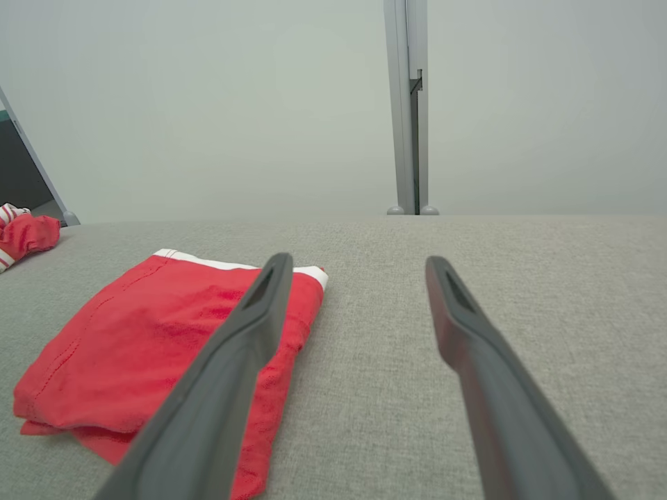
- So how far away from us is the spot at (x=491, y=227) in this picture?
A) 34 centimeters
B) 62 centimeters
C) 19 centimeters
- A
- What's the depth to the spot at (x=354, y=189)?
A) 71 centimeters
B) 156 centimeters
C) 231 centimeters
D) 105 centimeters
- A
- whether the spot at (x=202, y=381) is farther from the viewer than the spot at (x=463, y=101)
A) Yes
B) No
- B
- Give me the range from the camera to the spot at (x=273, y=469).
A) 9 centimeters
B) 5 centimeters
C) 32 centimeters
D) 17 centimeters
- D
